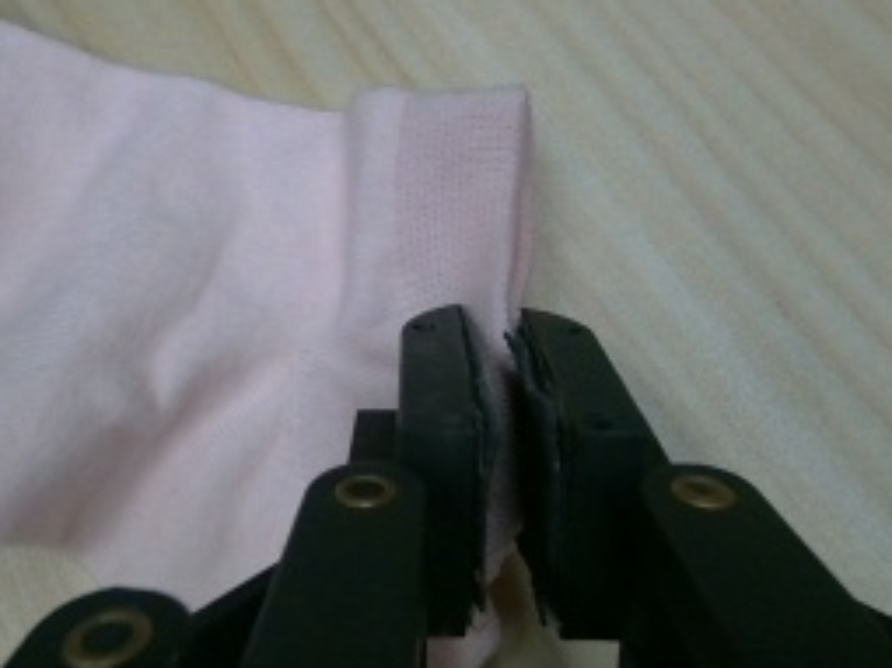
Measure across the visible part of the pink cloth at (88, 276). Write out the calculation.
True span ~ 7.0 cm
Edge pixels: (42, 545), (124, 69)
Apparent span = sqrt((124 - 42)**2 + (545 - 69)**2) = 483 px
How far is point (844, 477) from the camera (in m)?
0.109
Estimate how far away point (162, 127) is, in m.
0.109
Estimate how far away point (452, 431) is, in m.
0.075
